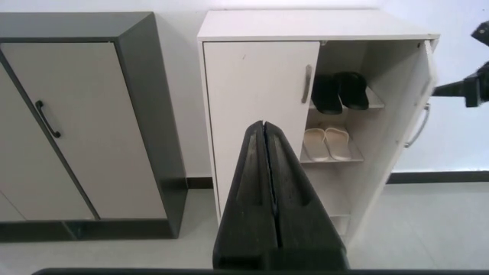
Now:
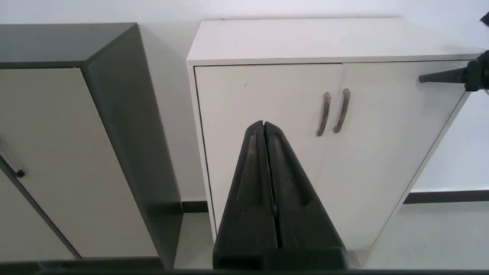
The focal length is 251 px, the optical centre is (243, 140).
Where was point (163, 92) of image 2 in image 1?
[174, 74]
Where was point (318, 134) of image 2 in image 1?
[302, 102]
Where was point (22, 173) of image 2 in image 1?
[58, 134]
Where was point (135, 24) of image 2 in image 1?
[152, 12]
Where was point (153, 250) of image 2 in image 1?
[163, 214]
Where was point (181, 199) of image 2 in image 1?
[186, 175]
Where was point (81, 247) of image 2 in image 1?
[101, 209]
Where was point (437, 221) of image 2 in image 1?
[418, 198]
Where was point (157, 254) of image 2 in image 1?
[166, 217]
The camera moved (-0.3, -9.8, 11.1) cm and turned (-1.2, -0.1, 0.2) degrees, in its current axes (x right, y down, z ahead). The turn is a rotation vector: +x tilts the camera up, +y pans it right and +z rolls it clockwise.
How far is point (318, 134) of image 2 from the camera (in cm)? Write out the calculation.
Match in image 1: (302, 102)
Lens distortion: small
With the camera's turn undone = (302, 102) rotated by (1.2, 0.1, -0.2) degrees = (303, 96)
Parallax in y = 96 - 134 = -38 px
Pixels from centre = 96 - 140 = -44 px
Depth = (focal length · move down - pixels from centre · move ahead) / parallax = (251 · (-9.8) - (-44) · 11.1) / (-38) = (-2459.8 - (-488.4)) / (-38) = -1971.4 / (-38) = 51.9 cm
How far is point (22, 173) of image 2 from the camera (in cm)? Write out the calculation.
Match in image 1: (58, 134)
Lens distortion: small
With the camera's turn undone = (58, 134) rotated by (1.2, 0.1, -0.2) degrees = (59, 129)
Parallax in y = 129 - 173 = -44 px
Pixels from centre = 129 - 140 = -11 px
Depth = (focal length · move down - pixels from centre · move ahead) / parallax = (251 · (-9.8) - (-11) · 11.1) / (-44) = (-2459.8 - (-122.1)) / (-44) = -2337.7 / (-44) = 53.1 cm
